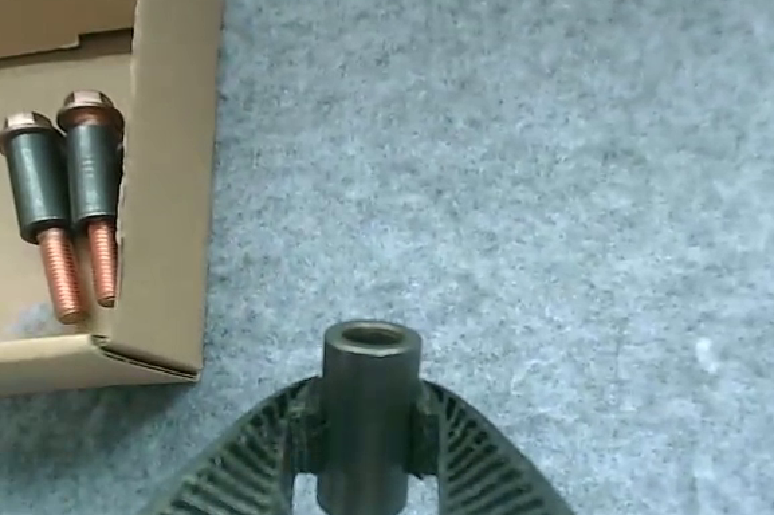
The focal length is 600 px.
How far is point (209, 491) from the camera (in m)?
0.090
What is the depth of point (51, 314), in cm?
19.9
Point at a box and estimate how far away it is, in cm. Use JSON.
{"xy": [122, 15], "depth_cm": 21.8}
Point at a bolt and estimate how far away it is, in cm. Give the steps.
Location: (30, 140)
Edges: (21, 113), (76, 320)
Apparent size = √((76 - 21)² + (320 - 113)²) = 214 px
Physical size ≈ 7.3 cm
Depth = focal length × physical size / apparent size = 600 × 7.3 / 214 = 20.5 cm
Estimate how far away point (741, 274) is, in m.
0.168
